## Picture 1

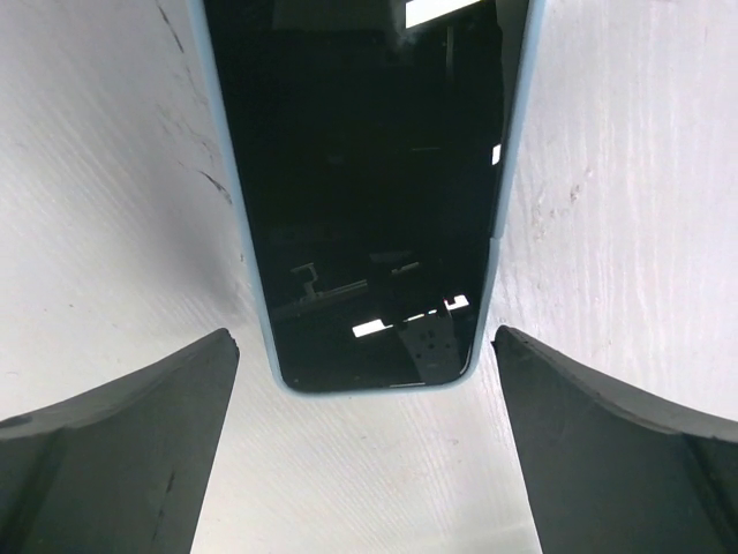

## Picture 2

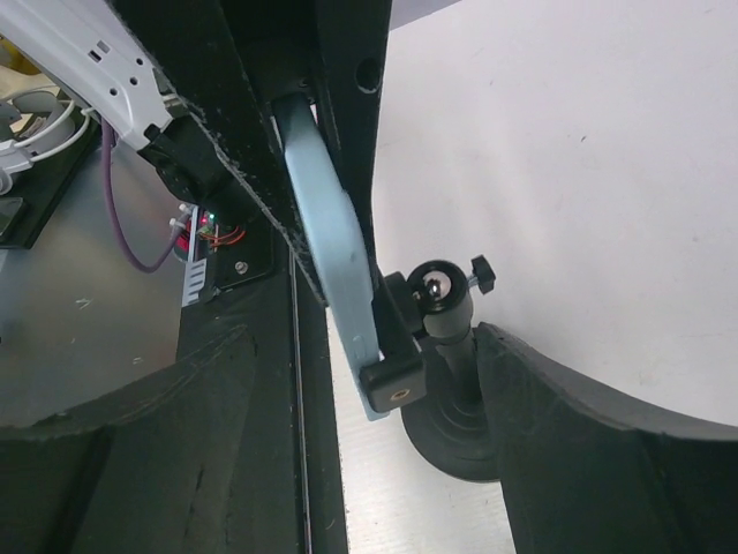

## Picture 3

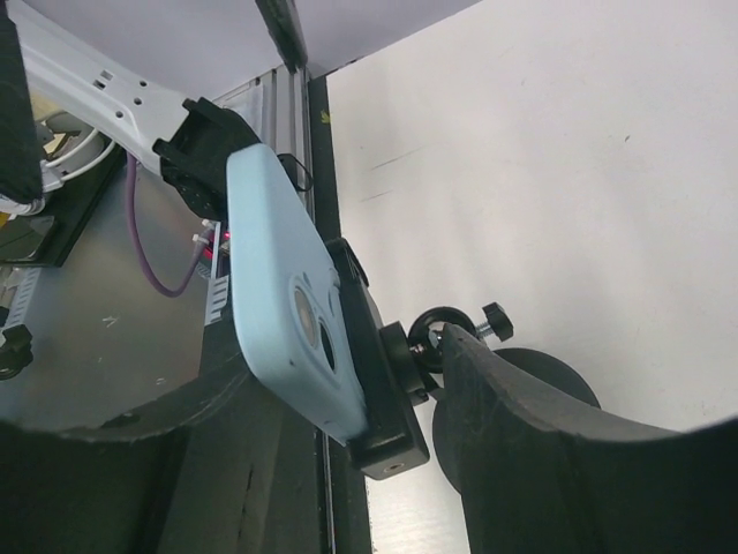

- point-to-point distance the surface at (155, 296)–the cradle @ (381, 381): 18 inches
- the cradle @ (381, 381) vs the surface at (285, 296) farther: the cradle @ (381, 381)
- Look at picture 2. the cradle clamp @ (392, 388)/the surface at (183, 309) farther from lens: the surface at (183, 309)
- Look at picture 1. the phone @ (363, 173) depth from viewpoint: 5 inches
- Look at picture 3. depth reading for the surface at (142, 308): 21 inches
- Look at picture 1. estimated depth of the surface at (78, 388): 7 inches
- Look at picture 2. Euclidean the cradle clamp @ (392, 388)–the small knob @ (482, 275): 3 inches
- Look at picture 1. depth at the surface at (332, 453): 8 inches
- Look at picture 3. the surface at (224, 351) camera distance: 17 inches
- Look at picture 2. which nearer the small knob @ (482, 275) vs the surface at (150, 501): the surface at (150, 501)
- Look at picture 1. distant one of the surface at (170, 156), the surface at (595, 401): the surface at (170, 156)
